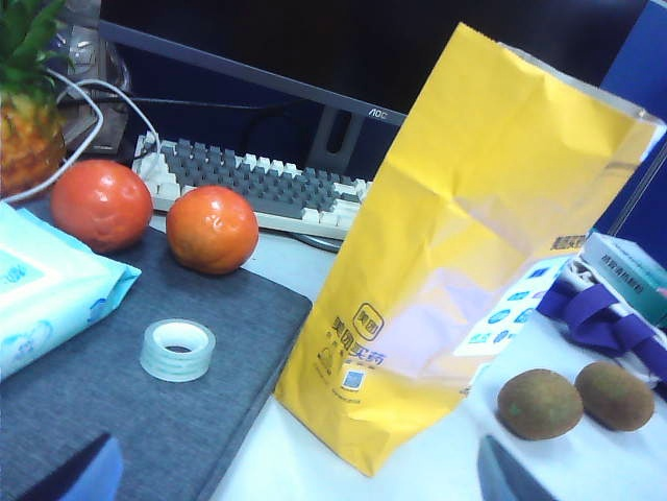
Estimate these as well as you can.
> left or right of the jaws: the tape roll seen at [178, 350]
Left.
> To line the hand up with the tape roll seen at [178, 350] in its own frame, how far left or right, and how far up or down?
Left: 10.8 cm, down: 14.3 cm.
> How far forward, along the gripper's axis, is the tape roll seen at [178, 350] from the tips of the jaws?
19.2 cm.
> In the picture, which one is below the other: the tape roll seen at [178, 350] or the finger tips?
The finger tips.
